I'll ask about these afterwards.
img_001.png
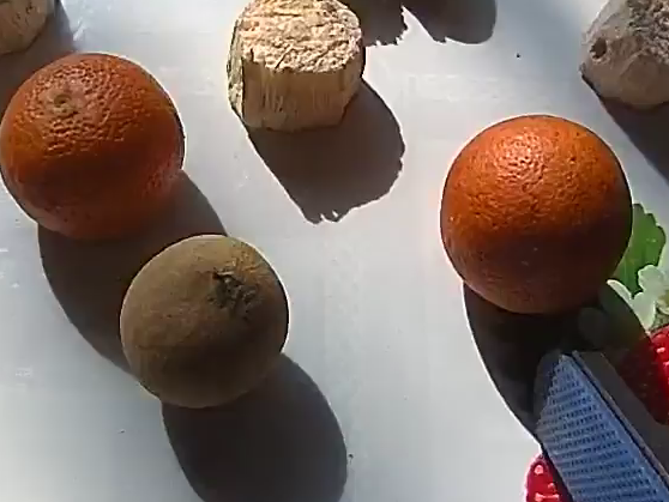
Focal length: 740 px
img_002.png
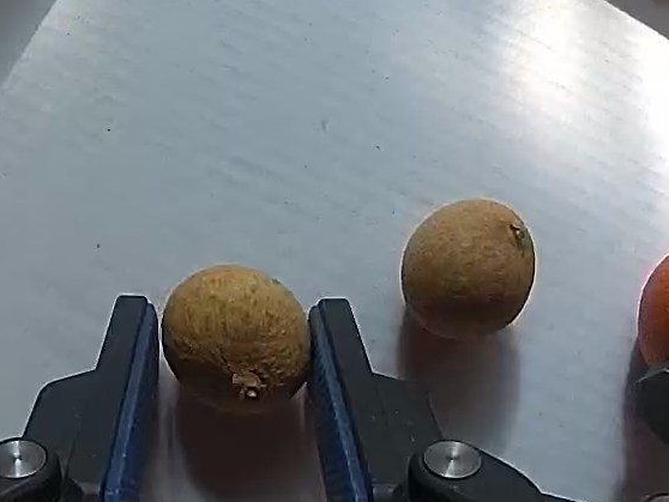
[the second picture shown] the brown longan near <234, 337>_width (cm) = 2
